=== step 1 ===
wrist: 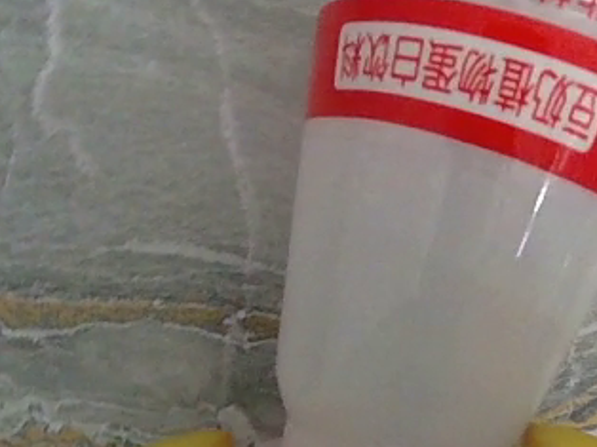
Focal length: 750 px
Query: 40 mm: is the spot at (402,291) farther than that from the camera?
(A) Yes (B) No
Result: (A) Yes
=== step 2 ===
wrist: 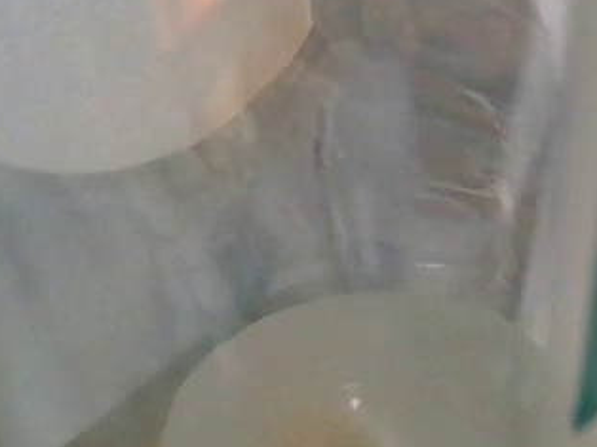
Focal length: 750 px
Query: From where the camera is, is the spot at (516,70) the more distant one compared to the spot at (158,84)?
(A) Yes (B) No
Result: (A) Yes
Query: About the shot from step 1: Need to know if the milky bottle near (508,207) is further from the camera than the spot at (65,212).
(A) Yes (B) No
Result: (B) No
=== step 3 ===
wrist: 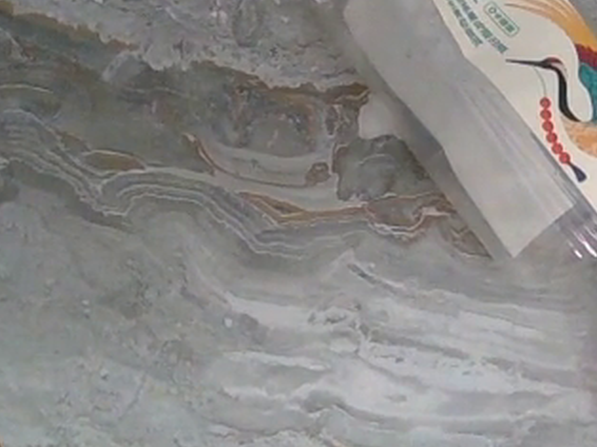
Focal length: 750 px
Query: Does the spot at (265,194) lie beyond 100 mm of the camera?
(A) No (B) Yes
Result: (B) Yes
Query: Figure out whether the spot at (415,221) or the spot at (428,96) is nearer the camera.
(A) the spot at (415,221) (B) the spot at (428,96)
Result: (B) the spot at (428,96)
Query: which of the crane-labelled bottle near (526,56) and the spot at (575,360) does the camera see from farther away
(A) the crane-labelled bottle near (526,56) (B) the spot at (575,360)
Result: (B) the spot at (575,360)
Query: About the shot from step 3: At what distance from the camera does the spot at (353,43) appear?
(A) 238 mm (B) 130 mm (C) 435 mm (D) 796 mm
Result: (A) 238 mm
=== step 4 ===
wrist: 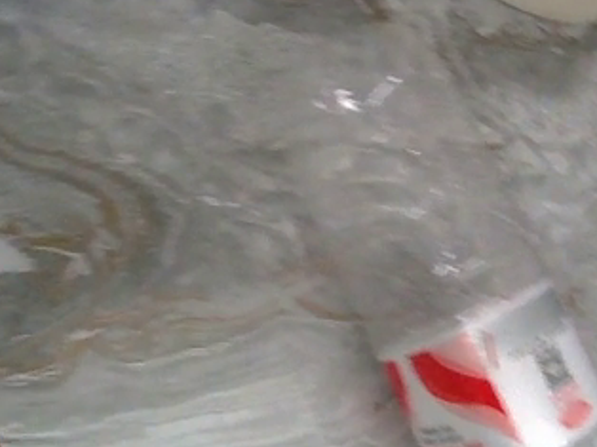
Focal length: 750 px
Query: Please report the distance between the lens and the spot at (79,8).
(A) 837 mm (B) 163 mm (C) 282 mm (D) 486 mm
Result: (C) 282 mm
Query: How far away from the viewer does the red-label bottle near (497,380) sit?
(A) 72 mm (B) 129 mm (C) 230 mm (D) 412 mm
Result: (C) 230 mm
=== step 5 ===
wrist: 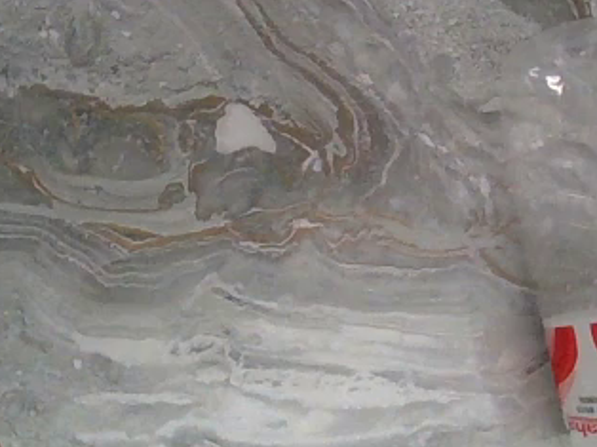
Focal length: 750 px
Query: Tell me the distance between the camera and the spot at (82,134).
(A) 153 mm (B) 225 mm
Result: (B) 225 mm
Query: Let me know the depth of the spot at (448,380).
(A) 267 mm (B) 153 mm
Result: (A) 267 mm
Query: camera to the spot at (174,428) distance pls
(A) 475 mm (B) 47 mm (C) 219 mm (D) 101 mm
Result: (C) 219 mm
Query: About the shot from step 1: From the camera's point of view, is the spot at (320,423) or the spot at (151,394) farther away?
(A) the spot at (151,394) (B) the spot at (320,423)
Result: (A) the spot at (151,394)
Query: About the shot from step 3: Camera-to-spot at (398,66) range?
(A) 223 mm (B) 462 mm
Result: (A) 223 mm
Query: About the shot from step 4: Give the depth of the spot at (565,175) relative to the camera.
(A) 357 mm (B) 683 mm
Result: (A) 357 mm
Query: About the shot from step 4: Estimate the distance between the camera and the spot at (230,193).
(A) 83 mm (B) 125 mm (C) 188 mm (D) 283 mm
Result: (D) 283 mm
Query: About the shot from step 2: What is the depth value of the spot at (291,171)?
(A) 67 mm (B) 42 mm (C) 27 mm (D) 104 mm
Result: (D) 104 mm
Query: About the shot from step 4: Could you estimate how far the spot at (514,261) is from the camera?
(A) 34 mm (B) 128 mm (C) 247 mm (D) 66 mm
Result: (C) 247 mm
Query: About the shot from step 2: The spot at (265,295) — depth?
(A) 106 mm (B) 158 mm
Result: (A) 106 mm
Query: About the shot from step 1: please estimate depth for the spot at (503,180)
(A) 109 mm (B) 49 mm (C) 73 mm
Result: (C) 73 mm
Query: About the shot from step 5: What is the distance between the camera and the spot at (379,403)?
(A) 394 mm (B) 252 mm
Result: (B) 252 mm
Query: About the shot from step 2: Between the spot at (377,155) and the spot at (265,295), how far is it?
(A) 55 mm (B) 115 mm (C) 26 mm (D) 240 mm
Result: (C) 26 mm
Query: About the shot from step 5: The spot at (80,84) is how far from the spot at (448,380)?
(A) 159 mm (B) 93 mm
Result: (A) 159 mm
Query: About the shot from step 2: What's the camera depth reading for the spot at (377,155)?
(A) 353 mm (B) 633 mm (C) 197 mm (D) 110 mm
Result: (D) 110 mm
